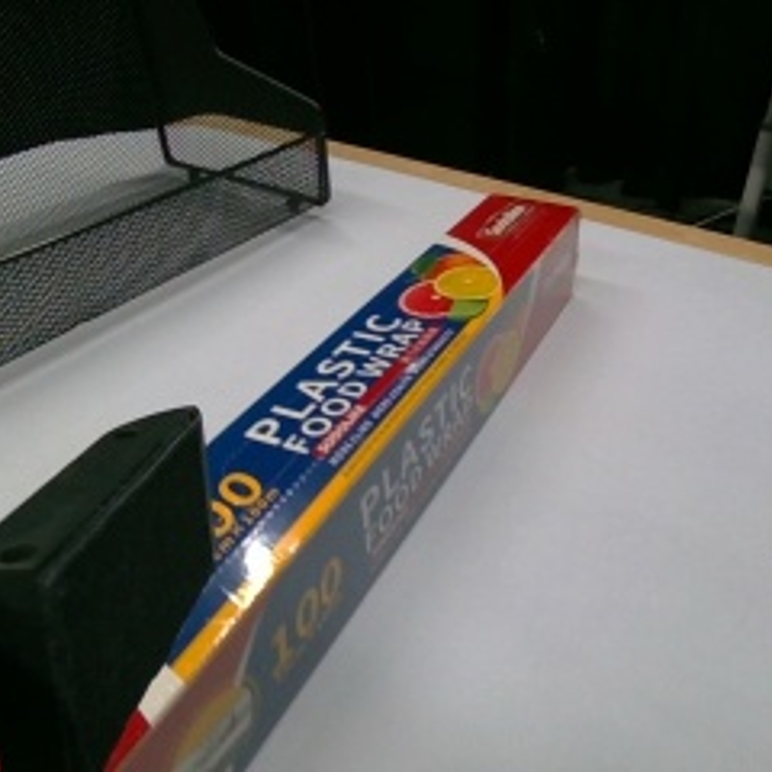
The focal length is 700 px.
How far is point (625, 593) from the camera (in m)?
0.244
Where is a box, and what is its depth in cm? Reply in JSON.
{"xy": [332, 458], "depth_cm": 21.7}
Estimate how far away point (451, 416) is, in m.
0.277
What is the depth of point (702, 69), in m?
1.889
